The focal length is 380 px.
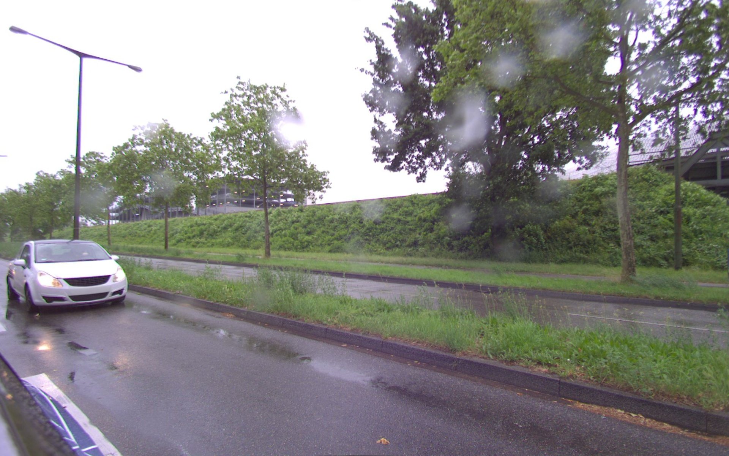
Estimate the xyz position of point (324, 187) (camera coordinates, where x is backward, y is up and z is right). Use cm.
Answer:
(-2525, 251, -233)

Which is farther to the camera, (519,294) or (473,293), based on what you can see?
(473,293)

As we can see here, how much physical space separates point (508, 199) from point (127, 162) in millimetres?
28454

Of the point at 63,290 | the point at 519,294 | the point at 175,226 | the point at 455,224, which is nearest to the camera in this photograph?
the point at 63,290

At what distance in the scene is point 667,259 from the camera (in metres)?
18.8

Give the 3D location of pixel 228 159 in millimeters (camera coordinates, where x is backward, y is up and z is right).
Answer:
(-24187, 4167, -8347)

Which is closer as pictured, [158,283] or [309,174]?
[158,283]

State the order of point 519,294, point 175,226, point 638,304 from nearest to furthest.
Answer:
point 638,304, point 519,294, point 175,226

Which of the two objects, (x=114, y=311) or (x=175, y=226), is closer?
(x=114, y=311)

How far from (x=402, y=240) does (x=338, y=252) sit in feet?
20.2

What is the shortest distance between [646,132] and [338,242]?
26.6 meters

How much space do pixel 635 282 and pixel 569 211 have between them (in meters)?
12.8

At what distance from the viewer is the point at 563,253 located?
2259 cm

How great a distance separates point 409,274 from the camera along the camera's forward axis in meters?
14.8

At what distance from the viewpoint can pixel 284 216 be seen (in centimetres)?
4921

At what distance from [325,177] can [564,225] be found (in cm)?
1559

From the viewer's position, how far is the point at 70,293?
758cm

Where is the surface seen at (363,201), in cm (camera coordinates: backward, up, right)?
(-4553, 294, 52)

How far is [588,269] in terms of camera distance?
18.3 metres

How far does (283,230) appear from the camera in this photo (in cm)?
4427

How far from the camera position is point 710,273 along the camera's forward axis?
15.8 m

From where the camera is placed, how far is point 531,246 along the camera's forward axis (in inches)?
942

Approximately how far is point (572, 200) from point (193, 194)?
29441 mm
